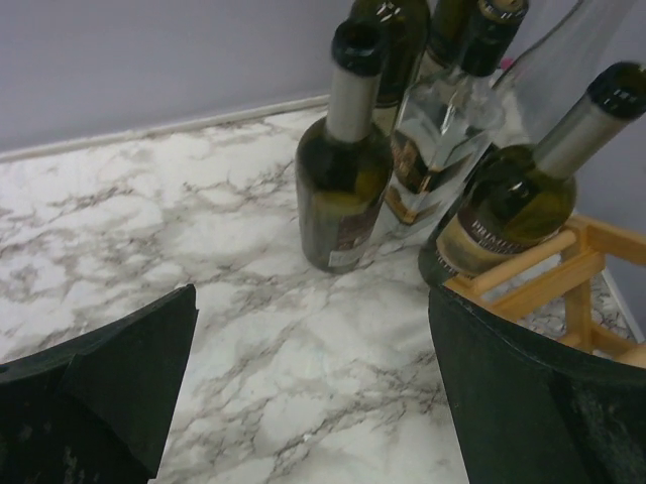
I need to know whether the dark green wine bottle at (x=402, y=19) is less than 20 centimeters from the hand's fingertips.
no
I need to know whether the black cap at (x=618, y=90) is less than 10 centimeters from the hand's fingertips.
no
